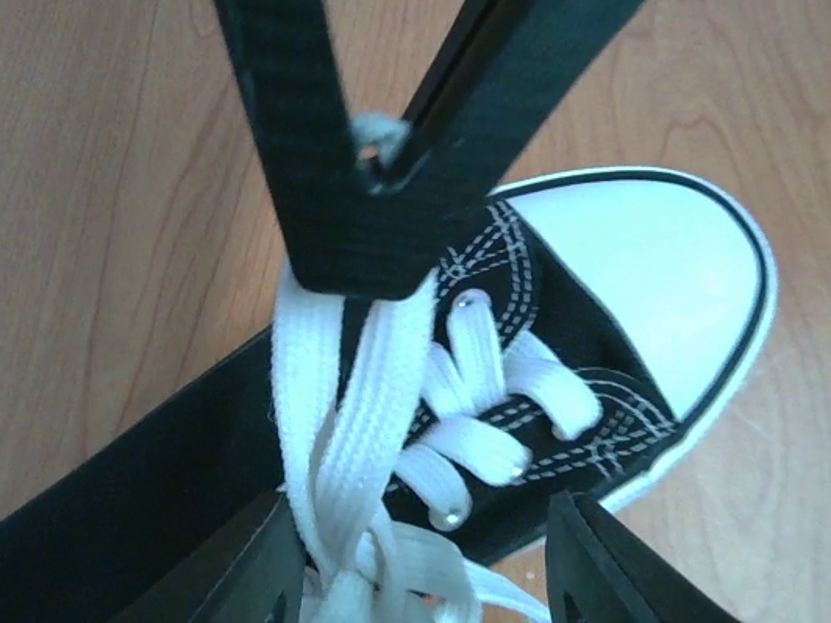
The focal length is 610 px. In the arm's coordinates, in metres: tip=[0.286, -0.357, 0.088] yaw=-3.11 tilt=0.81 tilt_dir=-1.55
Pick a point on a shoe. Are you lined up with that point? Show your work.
Shoe: at (575, 342)
Spot straight below the gripper: (424, 535)
Error right in the picture ≈ 0.034 m
Error up in the picture ≈ 0.041 m
Picture right, in the arm's axes = (cos(yaw), sin(yaw)) = (cos(-3.11), sin(-3.11)) = (-1.000, -0.032)
Picture up, in the arm's axes = (-sin(yaw), cos(yaw)) = (0.032, -1.000)
Move = error right × picture right + error up × picture up = 0.034 × (-1.000, -0.032) + 0.041 × (0.032, -1.000) = (-0.033, -0.042) m
Goal = tip + move = (0.286, -0.357) + (-0.033, -0.042) = (0.253, -0.399) m
Distance to move = √((-0.033)² + (-0.042)²) = 0.053 m
Lined up (within 0.02 m)? 0.053 ≥ 0.02, so no
